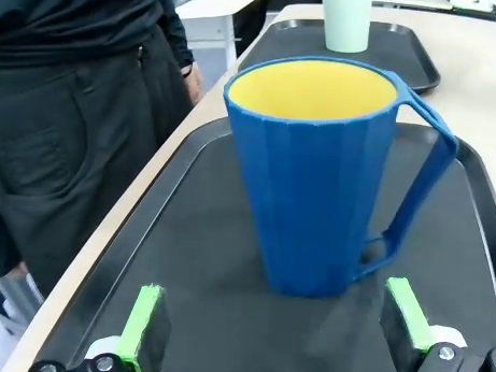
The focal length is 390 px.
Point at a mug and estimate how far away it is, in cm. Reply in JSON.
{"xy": [324, 173], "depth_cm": 15.7}
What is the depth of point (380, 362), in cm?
18.1
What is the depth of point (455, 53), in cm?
58.6
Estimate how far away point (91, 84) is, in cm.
36.5
